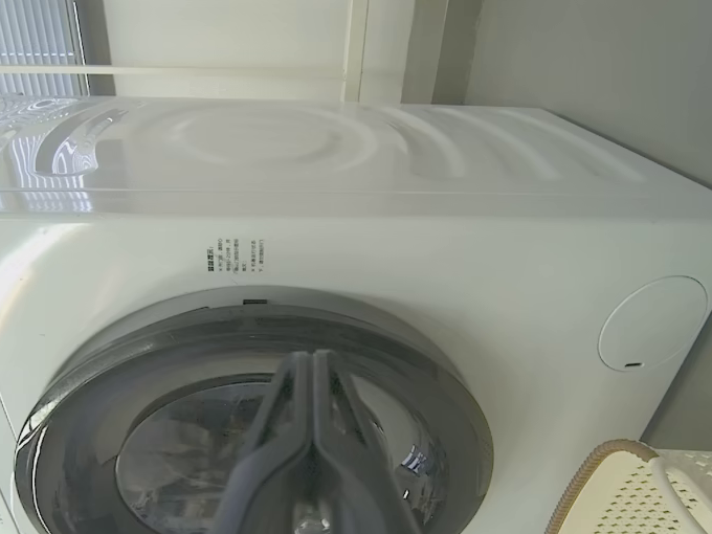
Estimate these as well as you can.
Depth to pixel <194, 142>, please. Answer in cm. 50 centimeters.
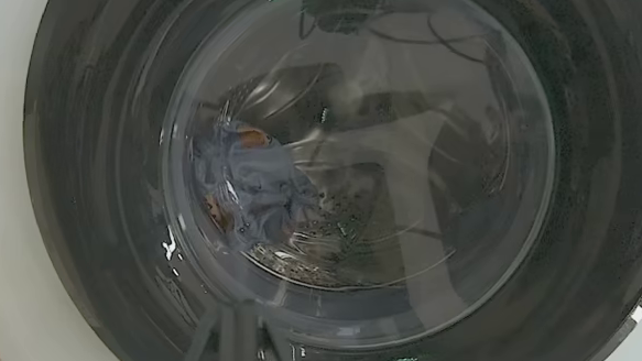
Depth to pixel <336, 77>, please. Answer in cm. 40 centimeters.
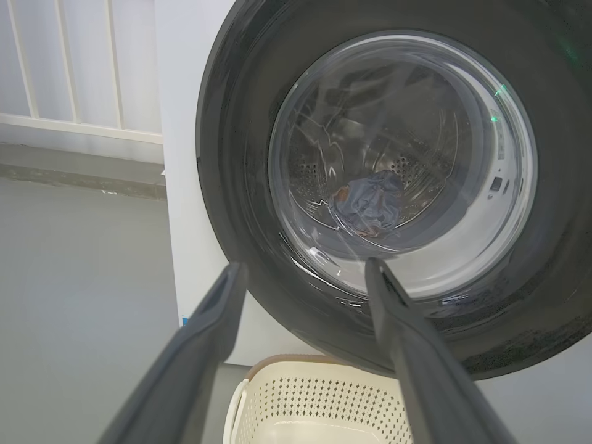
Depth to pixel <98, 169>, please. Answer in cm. 118 centimeters.
